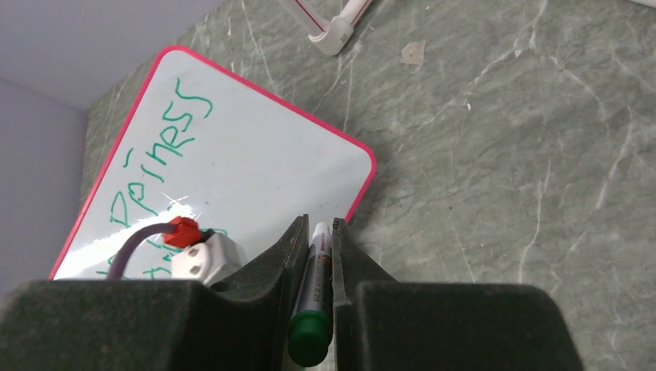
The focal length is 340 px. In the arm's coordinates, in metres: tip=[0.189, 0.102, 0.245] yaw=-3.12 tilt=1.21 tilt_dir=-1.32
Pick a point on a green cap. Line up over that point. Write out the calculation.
Green cap: at (310, 328)
Going straight down, the gripper lands at: (448, 255)
Offset right in the picture ≈ 0.034 m (measured in the arm's xy plane; from this camera angle, the point appears left of the landing spot)
Offset up in the picture ≈ -0.034 m
Picture right, in the arm's axes = (cos(yaw), sin(yaw)) = (cos(-3.12), sin(-3.12)) = (-1.000, -0.022)
Picture up, in the arm's axes = (-sin(yaw), cos(yaw)) = (0.022, -1.000)
Move = offset right × picture right + offset up × picture up = 0.034 × (-1.000, -0.022) + (-0.034) × (0.022, -1.000) = (-0.035, 0.033) m
Target = tip + move = (0.189, 0.102) + (-0.035, 0.033) = (0.154, 0.135) m
Length of the move = √((-0.035)² + 0.033²) = 0.048 m
Lined up already (within 0.02 m)? 0.048 ≥ 0.02, so no
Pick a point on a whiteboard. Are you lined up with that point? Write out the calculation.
Whiteboard: at (224, 158)
Going straight down, the gripper lands at: (448, 255)
Offset right in the picture ≈ -0.212 m
Offset up in the picture ≈ 0.109 m
Picture right, in the arm's axes = (cos(yaw), sin(yaw)) = (cos(-3.12), sin(-3.12)) = (-1.000, -0.022)
Picture up, in the arm's axes = (-sin(yaw), cos(yaw)) = (0.022, -1.000)
Move = offset right × picture right + offset up × picture up = -0.212 × (-1.000, -0.022) + 0.109 × (0.022, -1.000) = (0.214, -0.104) m
Target = tip + move = (0.189, 0.102) + (0.214, -0.104) = (0.403, -0.002) m
Length of the move = √(0.214² + (-0.104)²) = 0.238 m
Lined up (within 0.02 m)? 0.238 ≥ 0.02, so no
